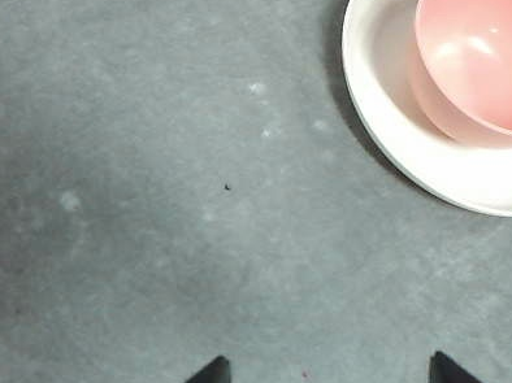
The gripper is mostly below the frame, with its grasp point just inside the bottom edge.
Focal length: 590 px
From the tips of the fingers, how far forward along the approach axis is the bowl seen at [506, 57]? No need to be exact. About 32cm
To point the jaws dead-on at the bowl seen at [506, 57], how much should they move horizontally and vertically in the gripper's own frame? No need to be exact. Right: 12cm, up: 4cm
